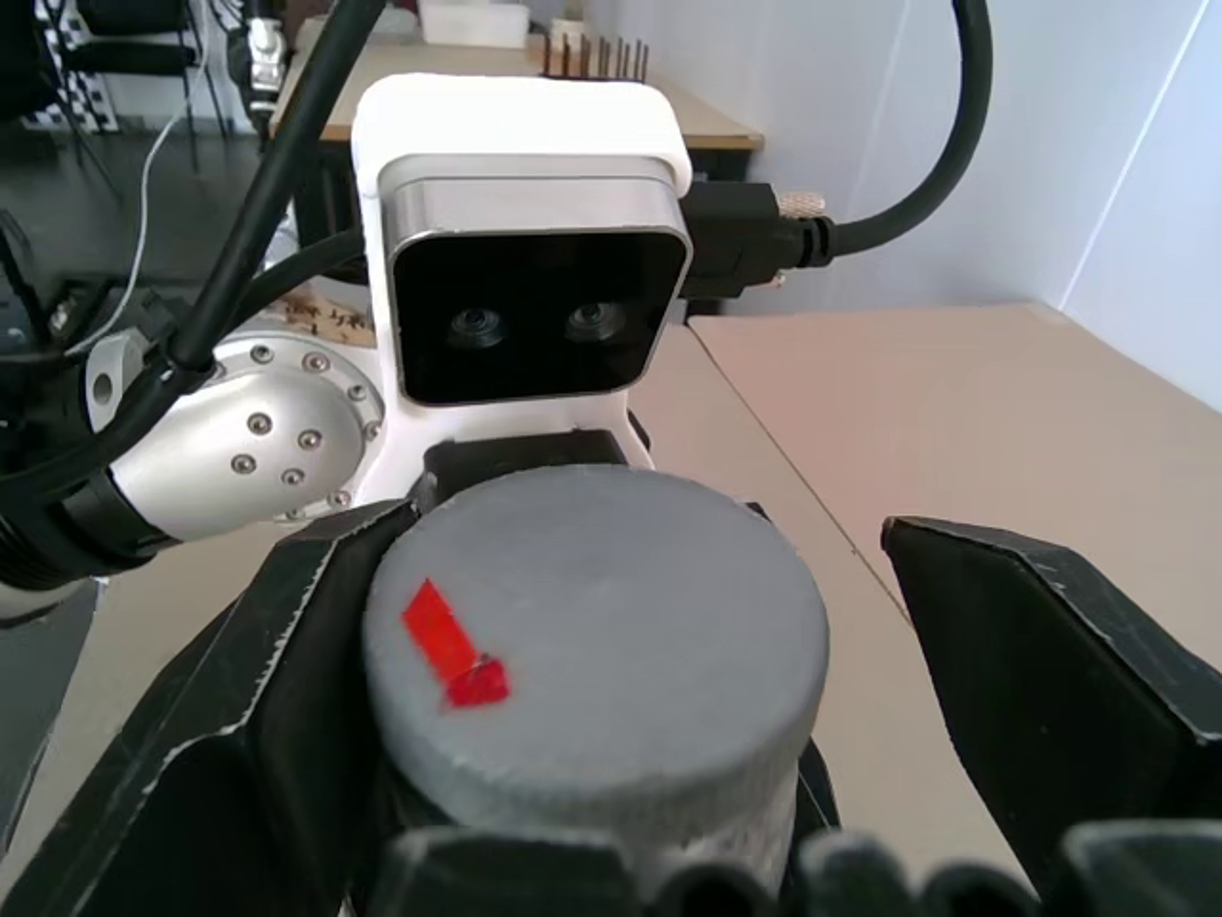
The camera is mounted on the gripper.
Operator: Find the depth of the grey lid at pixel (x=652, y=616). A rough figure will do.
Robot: 76 mm
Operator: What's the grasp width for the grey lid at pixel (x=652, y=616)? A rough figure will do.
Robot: 45 mm
